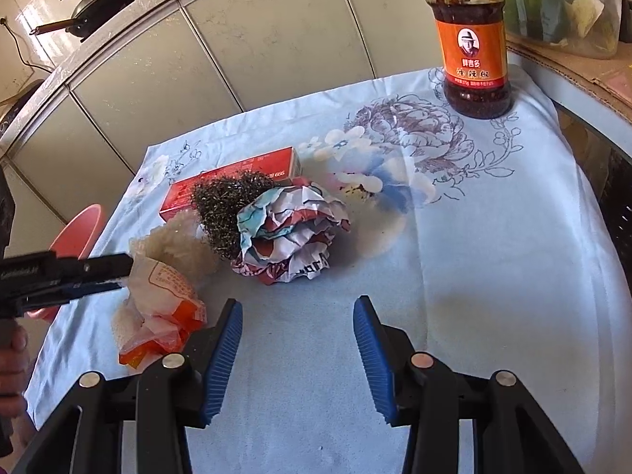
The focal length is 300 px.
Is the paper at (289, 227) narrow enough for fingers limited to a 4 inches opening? Yep.
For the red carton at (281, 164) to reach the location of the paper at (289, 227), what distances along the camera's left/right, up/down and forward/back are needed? Right 0.3 inches, down 2.0 inches, back 2.8 inches.
